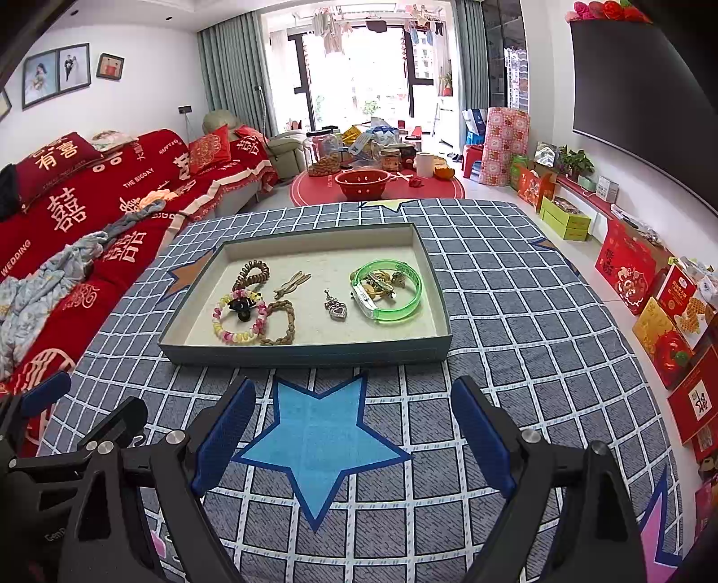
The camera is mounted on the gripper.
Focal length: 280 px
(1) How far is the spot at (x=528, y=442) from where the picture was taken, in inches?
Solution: 2.4
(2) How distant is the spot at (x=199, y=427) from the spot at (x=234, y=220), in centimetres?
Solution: 57.4
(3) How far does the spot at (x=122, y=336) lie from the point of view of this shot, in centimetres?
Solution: 30.7
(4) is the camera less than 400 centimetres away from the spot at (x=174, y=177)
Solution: yep
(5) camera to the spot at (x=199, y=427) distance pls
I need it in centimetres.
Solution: 6.9
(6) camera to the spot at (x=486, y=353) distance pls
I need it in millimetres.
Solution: 236
